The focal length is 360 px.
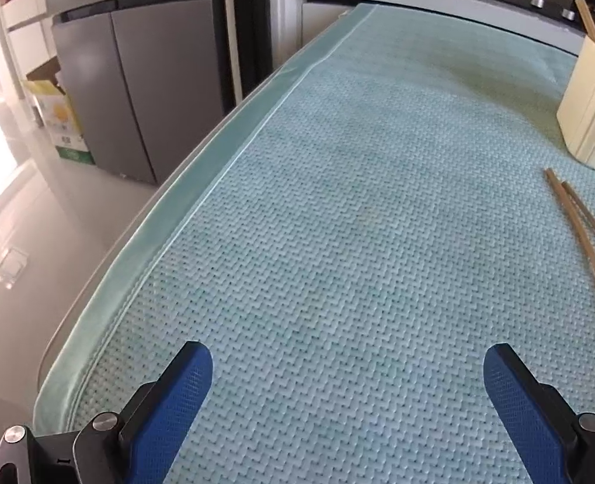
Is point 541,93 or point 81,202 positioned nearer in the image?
point 541,93

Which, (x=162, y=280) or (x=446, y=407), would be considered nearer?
(x=446, y=407)

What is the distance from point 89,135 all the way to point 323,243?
152.7 cm

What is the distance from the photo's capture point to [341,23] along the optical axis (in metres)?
0.563

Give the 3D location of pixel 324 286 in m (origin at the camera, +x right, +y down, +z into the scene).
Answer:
(0.016, 0.027, 0.219)

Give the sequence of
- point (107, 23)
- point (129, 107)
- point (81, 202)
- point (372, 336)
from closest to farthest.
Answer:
point (372, 336) → point (107, 23) → point (129, 107) → point (81, 202)

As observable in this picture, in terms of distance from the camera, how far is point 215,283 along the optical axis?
0.223 meters

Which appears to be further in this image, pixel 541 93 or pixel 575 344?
pixel 541 93

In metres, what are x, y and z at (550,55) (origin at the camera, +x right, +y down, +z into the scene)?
(0.492, -0.383, 0.520)

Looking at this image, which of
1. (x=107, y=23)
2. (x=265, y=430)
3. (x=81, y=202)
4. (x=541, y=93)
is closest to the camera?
(x=265, y=430)

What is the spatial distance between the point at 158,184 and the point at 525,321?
4.653 ft

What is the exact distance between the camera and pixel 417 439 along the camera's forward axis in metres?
0.154

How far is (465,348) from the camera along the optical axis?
0.185 m

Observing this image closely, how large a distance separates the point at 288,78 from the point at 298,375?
0.346 m

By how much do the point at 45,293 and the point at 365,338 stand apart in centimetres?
140.9

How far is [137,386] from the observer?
17.6 cm

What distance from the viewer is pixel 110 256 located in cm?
24.3

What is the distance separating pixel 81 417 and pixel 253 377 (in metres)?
0.108

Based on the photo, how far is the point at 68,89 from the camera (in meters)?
1.184

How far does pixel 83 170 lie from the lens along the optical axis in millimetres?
1588

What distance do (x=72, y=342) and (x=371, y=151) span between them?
27.8 cm

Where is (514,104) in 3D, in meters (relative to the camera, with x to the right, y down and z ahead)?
(0.267, -0.177, 0.371)

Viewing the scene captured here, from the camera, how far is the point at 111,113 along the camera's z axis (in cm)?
118.6
